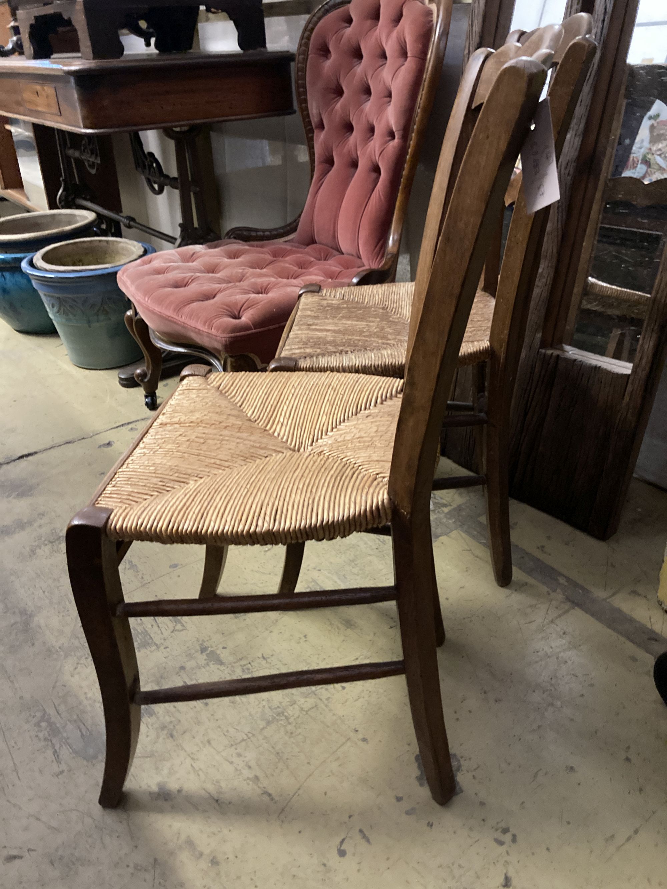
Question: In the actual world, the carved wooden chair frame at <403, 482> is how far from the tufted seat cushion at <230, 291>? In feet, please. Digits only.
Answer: 3

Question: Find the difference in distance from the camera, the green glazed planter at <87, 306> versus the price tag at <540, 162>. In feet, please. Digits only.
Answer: 5

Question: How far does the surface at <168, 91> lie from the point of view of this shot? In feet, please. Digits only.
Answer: 7

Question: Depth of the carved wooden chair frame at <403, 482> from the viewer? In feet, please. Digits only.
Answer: 3

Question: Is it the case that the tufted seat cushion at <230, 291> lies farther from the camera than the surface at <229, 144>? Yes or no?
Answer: No.

